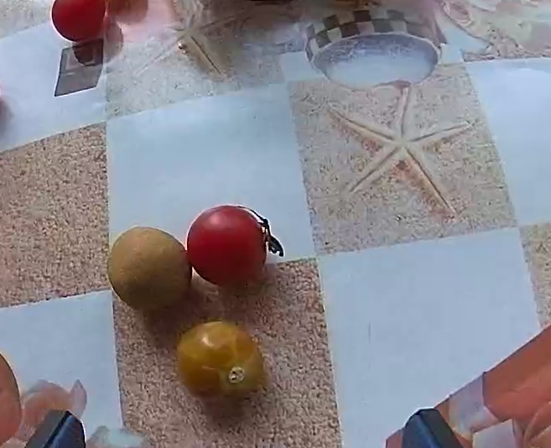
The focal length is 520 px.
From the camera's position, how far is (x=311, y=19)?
0.186 m

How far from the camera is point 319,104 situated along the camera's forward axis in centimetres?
17.3

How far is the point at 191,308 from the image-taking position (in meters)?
0.155

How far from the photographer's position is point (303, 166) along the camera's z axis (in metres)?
0.166

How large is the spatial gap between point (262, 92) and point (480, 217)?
84 mm

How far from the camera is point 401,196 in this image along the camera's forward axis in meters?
0.159

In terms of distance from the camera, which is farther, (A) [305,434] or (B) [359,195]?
(B) [359,195]

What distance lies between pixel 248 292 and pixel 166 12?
12.1 cm

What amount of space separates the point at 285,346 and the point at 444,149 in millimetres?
82

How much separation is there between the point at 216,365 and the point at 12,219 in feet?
0.329

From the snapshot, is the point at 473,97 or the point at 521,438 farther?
the point at 473,97

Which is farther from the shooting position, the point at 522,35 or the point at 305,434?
the point at 522,35

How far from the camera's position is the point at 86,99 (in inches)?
7.30

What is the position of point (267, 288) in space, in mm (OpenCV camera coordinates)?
(-3, 19, 155)

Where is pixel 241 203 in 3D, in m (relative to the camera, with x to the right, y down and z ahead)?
(-0.011, -0.007, 0.164)

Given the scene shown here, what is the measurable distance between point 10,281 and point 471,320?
0.154 meters

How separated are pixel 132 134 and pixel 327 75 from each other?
0.236 ft

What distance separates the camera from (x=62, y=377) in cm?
15.2

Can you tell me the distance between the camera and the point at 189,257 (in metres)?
0.143

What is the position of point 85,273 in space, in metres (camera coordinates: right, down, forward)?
(-0.063, 0.015, 0.162)

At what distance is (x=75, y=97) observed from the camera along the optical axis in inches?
7.34
